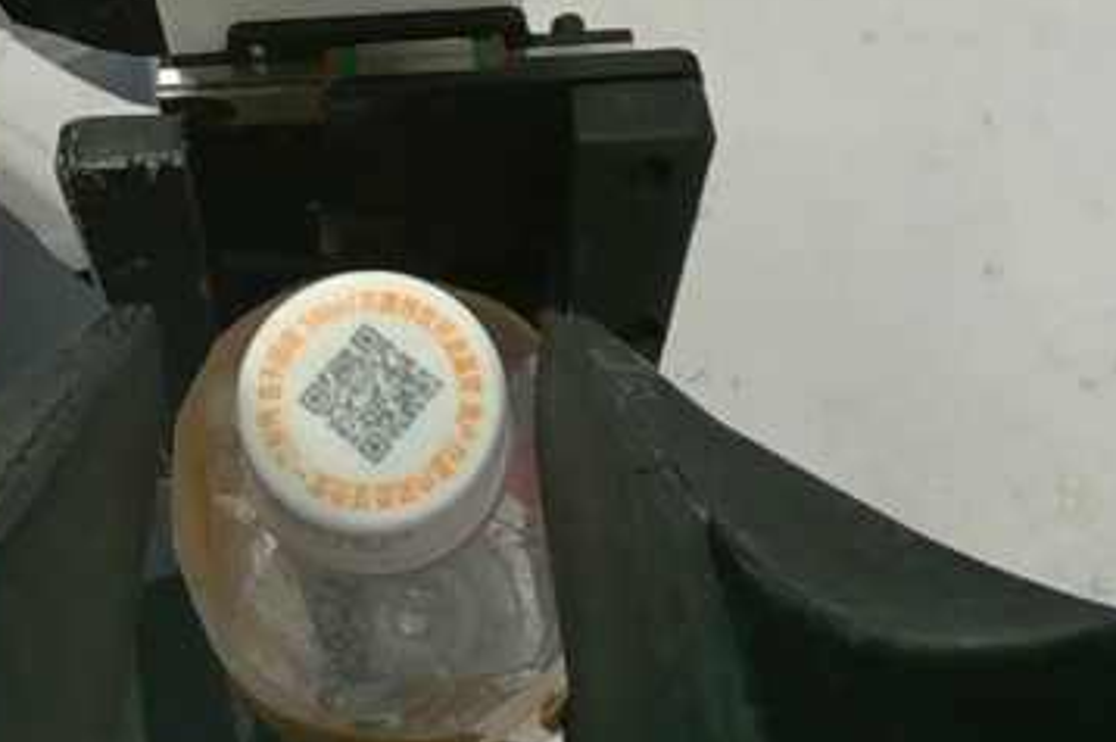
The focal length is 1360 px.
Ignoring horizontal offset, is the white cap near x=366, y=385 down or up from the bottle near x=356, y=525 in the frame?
up
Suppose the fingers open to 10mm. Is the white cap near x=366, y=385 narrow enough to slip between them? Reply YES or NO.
NO
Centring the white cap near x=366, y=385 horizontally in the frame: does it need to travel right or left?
right
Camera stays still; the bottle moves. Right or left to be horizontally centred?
right
